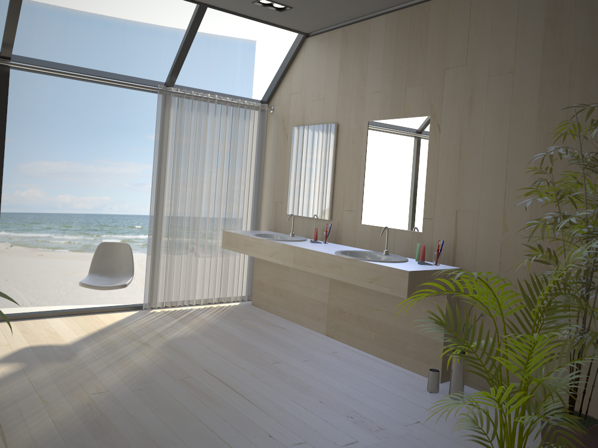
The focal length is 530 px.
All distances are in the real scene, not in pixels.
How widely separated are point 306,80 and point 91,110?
35.2ft

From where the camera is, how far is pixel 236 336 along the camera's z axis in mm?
4389

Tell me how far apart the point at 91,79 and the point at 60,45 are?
10.7m

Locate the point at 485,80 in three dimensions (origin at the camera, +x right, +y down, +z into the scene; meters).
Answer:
(1.25, -0.96, 3.50)

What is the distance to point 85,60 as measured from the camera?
13843 mm

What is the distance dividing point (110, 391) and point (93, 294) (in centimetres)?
1232

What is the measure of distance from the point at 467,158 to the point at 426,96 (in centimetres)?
61

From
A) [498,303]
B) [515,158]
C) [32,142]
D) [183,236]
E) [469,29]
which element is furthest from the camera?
[32,142]

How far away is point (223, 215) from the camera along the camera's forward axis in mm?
5328

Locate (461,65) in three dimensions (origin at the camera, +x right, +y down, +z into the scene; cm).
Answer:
(114, -111, 365)

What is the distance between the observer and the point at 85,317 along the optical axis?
4.61 m

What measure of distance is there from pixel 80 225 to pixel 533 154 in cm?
1319

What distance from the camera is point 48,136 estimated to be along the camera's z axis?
44.7ft

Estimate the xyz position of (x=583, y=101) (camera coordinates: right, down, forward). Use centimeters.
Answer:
(163, -70, 299)

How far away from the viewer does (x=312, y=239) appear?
4961 millimetres

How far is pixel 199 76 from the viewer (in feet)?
49.2

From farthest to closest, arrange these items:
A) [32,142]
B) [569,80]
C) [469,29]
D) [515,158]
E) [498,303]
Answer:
[32,142], [469,29], [515,158], [569,80], [498,303]

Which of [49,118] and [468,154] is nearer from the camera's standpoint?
[468,154]

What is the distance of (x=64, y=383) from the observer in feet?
10.4

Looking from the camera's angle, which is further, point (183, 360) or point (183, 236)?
point (183, 236)

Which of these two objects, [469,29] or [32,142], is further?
[32,142]

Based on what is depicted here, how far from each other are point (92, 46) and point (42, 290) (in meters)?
6.59

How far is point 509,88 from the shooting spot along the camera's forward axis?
11.0ft
